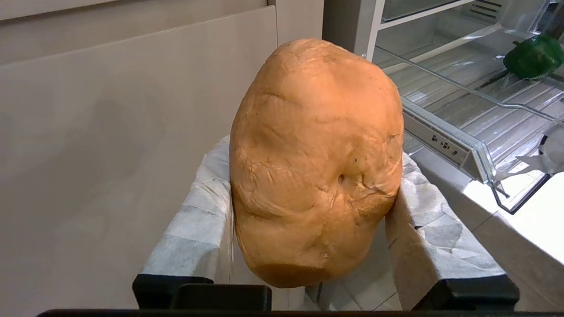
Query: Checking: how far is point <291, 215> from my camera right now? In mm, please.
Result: 104
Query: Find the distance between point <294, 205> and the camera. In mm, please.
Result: 103
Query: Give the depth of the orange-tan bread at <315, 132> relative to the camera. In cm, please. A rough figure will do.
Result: 10
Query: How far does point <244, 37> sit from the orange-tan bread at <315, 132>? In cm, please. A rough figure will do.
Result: 26
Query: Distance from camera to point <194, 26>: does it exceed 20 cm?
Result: yes
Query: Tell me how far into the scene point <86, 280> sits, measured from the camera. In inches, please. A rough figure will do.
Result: 15
